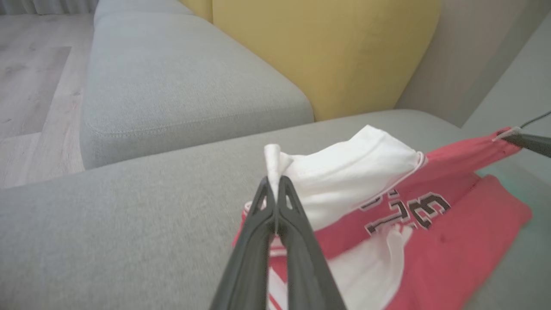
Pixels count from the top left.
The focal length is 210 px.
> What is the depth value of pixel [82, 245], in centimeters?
19.0 cm
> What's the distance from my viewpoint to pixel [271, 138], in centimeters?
37.3 cm
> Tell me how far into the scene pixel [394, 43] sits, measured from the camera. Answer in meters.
0.513 m
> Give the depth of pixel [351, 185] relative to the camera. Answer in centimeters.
13.2 cm
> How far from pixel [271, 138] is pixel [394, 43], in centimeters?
42.1 cm
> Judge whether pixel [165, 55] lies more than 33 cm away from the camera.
Yes
